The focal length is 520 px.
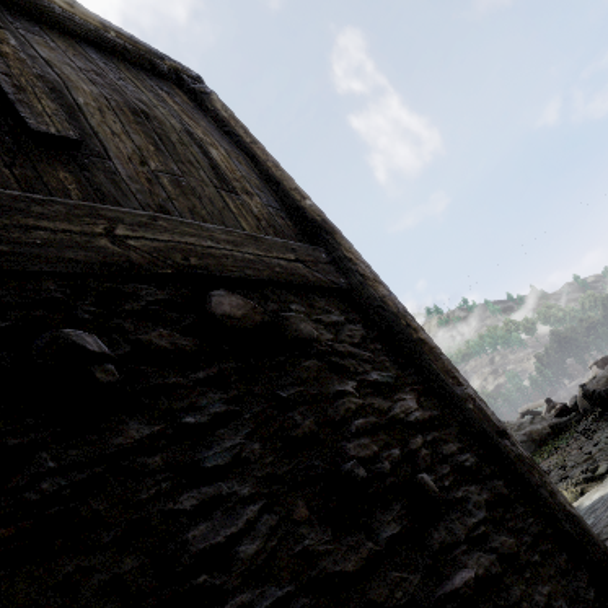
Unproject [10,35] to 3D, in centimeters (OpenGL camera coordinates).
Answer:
(-153, 143, -297)

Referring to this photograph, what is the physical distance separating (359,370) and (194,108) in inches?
108

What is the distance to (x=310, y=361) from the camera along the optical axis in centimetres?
279

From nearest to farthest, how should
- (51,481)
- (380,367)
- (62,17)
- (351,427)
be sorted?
(51,481), (351,427), (380,367), (62,17)

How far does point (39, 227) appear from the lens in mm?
2168

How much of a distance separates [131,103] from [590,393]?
401 inches

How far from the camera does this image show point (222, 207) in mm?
3398

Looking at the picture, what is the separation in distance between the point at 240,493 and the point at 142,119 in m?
2.53

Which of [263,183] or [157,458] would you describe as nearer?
[157,458]

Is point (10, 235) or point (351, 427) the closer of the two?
point (10, 235)

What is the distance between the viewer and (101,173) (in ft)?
9.16

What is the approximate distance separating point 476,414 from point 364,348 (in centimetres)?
91

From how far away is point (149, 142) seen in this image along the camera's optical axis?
3321 millimetres

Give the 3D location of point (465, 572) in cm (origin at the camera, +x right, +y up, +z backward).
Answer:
(67, -111, -211)

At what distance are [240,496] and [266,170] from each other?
298cm

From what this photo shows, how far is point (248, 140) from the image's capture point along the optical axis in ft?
14.6

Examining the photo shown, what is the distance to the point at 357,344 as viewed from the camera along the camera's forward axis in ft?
10.8

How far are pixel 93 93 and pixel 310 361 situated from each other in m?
2.07

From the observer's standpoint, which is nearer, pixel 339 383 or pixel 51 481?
pixel 51 481

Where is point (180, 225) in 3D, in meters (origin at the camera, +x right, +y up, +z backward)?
(-0.63, 0.41, -2.83)

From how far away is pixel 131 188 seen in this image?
2.88 meters

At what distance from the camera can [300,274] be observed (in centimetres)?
336

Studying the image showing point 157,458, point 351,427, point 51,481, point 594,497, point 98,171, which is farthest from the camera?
point 594,497
